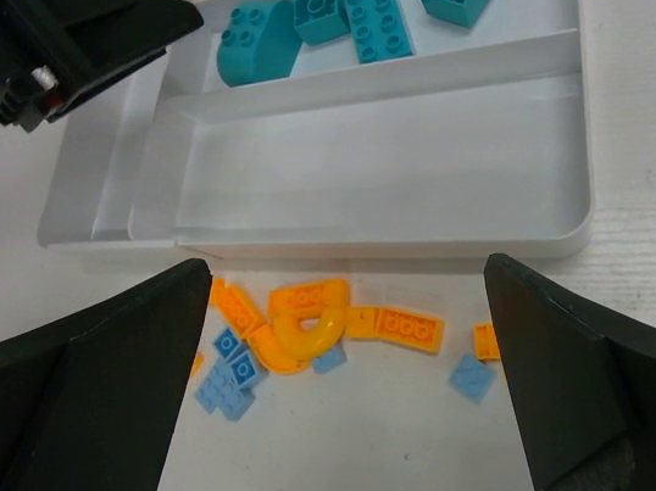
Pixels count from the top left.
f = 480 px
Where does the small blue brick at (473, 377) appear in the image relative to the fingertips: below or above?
Below.
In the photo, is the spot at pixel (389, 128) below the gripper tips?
No.
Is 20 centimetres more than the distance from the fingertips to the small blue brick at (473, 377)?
Yes.
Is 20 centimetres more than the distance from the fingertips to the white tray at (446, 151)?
Yes.
